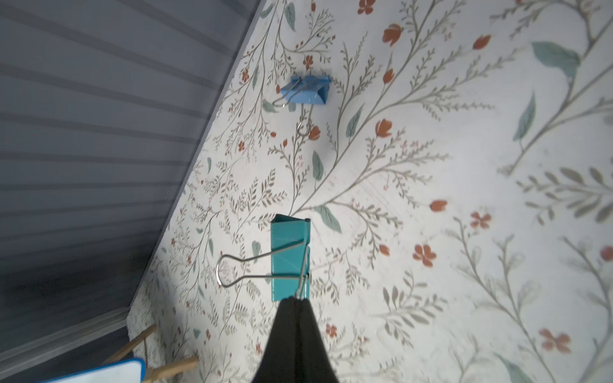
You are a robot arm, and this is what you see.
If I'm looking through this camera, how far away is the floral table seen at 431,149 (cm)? 17.1 centimeters
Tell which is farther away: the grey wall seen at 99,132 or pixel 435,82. The grey wall seen at 99,132
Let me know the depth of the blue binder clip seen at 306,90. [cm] 21.7 centimeters
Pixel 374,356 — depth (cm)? 20.5 centimeters
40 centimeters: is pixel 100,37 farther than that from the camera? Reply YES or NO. NO
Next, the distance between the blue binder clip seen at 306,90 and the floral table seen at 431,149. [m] 0.124 meters
